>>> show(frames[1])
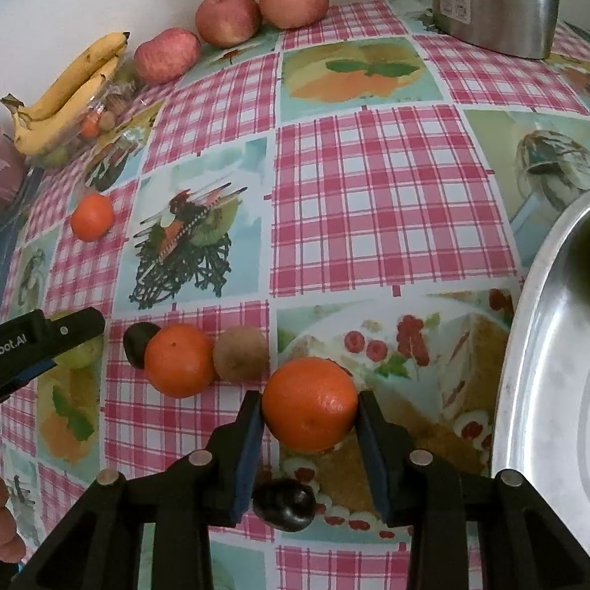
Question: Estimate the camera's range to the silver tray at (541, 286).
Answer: 3 inches

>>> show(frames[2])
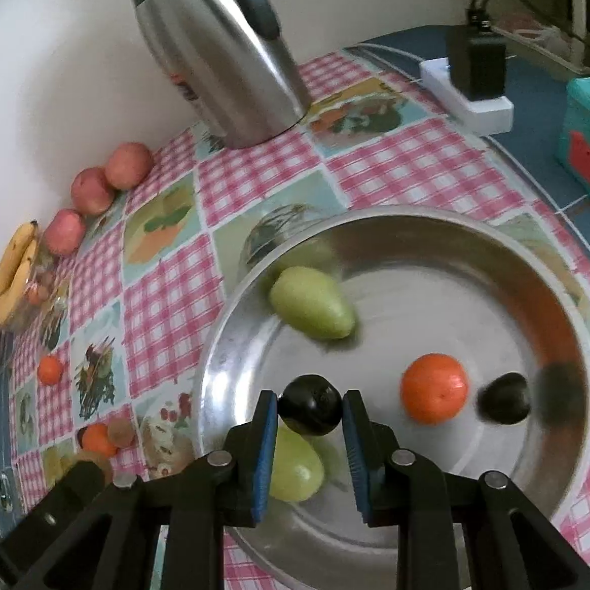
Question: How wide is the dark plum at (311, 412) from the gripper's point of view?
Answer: 1 inch

